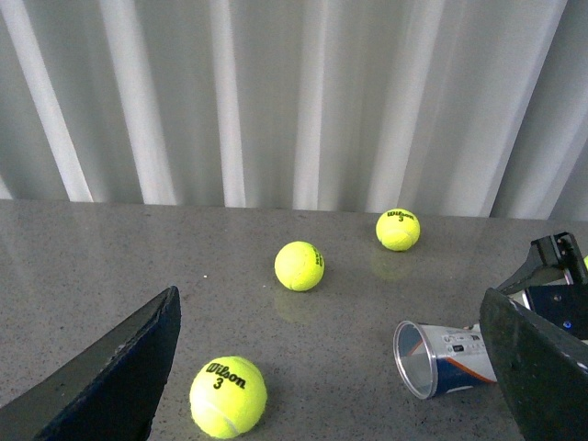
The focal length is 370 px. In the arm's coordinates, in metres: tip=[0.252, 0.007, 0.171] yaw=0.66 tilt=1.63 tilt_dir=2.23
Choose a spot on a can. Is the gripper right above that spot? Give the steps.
Can: at (441, 359)
Going straight down, the gripper lands: below the picture
Error right in the picture ≈ 0.129 m
Error up in the picture ≈ 0.154 m
Picture right, in the arm's axes = (cos(yaw), sin(yaw)) = (cos(0.66), sin(0.66)) = (0.790, 0.613)
Picture up, in the arm's axes = (-sin(yaw), cos(yaw)) = (-0.613, 0.790)
Move = error right * picture right + error up * picture up = 0.129 * (0.790, 0.613) + 0.154 * (-0.613, 0.790) = (0.008, 0.201) m
New position = tip + move = (0.252, 0.007) + (0.008, 0.201) = (0.260, 0.208) m
Distance to move = sqrt(0.008^2 + 0.201^2) = 0.201 m
Lined up (within 0.02 m)? 0.201 >= 0.02, so no
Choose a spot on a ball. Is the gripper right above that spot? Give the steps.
Ball: at (228, 396)
Going straight down, the gripper lands: below the picture
Error right in the picture ≈ -0.057 m
Error up in the picture ≈ 0.128 m
Picture right, in the arm's axes = (cos(yaw), sin(yaw)) = (cos(0.66), sin(0.66)) = (0.790, 0.613)
Picture up, in the arm's axes = (-sin(yaw), cos(yaw)) = (-0.613, 0.790)
Move = error right * picture right + error up * picture up = -0.057 * (0.790, 0.613) + 0.128 * (-0.613, 0.790) = (-0.123, 0.066) m
New position = tip + move = (0.252, 0.007) + (-0.123, 0.066) = (0.129, 0.073) m
Distance to move = sqrt((-0.123)^2 + 0.066^2) = 0.140 m
Lined up (within 0.02 m)? 0.140 >= 0.02, so no
